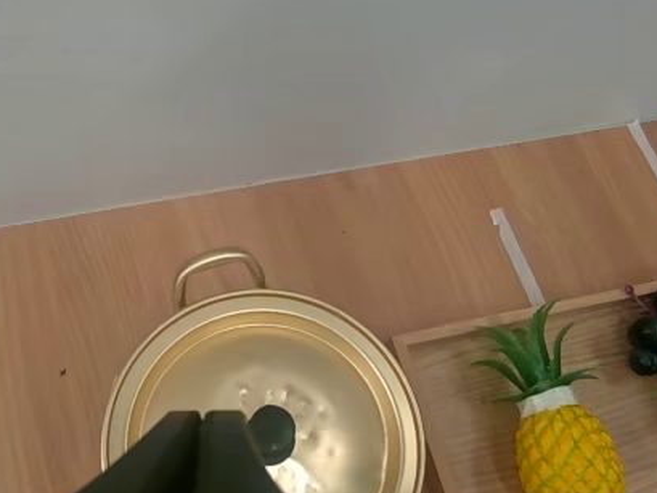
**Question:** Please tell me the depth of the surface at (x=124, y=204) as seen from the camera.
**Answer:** Around 18.0 in.

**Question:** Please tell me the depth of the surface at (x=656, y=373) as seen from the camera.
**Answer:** Around 18.1 in.

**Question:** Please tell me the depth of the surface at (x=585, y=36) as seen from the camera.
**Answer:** Around 17.9 in.

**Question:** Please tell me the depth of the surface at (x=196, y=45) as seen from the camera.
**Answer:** Around 13.7 in.

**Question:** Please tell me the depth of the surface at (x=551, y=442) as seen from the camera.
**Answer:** Around 14.4 in.

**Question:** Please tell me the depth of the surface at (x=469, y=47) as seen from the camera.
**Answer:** Around 16.7 in.

